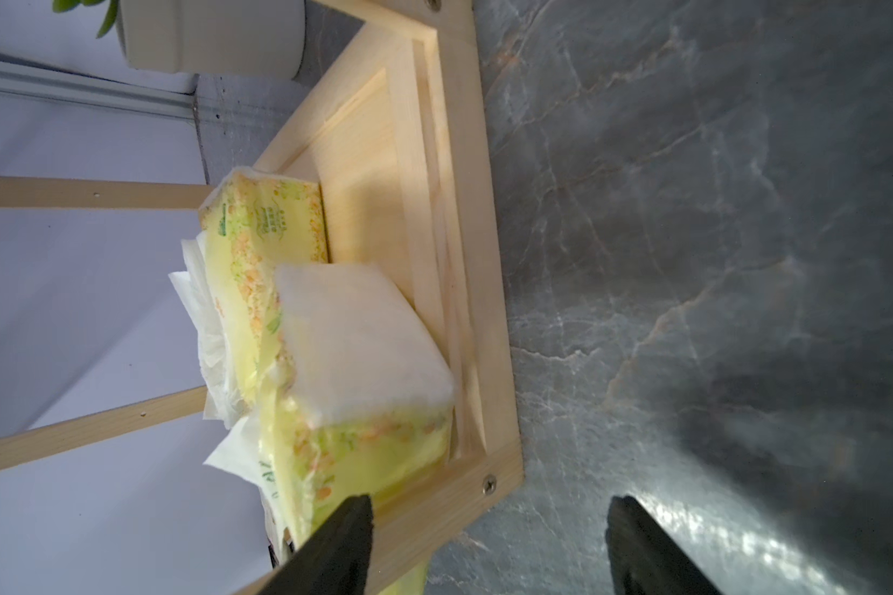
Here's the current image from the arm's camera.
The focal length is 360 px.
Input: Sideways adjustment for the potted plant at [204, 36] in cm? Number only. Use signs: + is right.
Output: -14.7
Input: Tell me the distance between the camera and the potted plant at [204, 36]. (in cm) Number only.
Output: 18.7
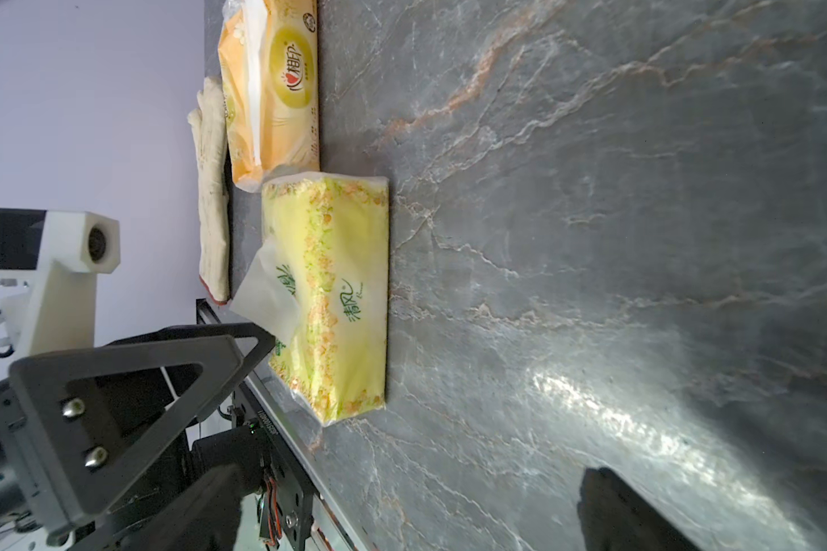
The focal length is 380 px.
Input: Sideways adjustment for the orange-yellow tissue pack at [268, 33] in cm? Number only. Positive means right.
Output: -8.7
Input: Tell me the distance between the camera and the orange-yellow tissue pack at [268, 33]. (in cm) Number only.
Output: 23.7
